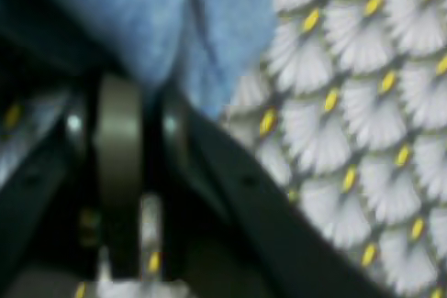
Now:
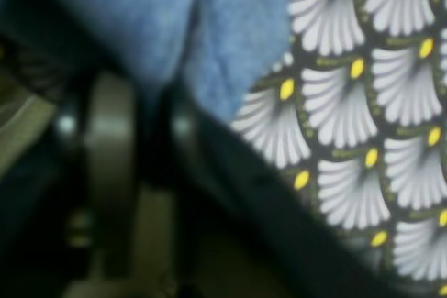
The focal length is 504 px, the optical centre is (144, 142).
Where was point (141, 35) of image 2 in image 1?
moved
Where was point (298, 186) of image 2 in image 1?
out of view
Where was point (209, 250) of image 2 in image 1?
on the gripper
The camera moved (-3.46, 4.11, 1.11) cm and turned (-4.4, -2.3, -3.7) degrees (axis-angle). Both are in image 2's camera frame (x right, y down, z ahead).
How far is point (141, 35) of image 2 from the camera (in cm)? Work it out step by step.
Same point in image 1: it moved, so can't triangulate
Estimated depth ≈ 10.5 cm
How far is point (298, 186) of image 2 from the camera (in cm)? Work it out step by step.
Same point in image 1: out of view, so can't triangulate
Estimated depth ≈ 15.8 cm
